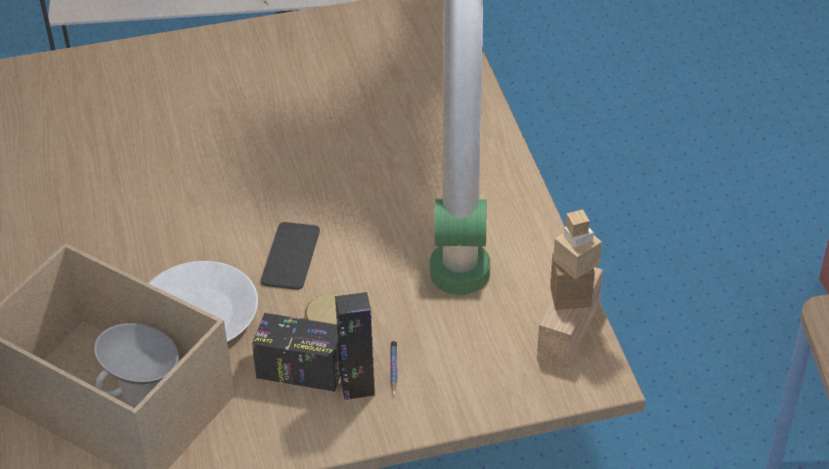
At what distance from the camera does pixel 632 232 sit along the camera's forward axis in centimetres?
349.6

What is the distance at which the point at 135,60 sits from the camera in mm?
2966

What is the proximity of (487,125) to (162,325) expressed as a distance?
76.0 cm

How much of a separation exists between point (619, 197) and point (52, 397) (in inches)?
65.73

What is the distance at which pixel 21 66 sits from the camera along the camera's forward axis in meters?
2.956

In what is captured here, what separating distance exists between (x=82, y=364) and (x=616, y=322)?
1.281m

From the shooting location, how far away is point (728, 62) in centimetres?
391.5

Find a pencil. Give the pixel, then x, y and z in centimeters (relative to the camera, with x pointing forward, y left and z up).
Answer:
[393, 365], at (241.3, 3.2, -20.1)

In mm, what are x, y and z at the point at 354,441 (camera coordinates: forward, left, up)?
(2324, 89, -305)

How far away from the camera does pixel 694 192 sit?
11.755 feet

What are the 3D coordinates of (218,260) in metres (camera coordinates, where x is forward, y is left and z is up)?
(2.591, 0.322, -0.043)

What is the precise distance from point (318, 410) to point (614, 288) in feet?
3.842

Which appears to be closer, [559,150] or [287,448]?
[287,448]

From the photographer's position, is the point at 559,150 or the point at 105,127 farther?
the point at 559,150

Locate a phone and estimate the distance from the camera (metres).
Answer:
(290, 255), 2.585 metres

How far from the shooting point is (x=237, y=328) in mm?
2461

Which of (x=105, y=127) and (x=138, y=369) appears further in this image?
(x=105, y=127)

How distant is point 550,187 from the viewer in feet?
11.819

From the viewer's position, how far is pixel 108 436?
7.357ft
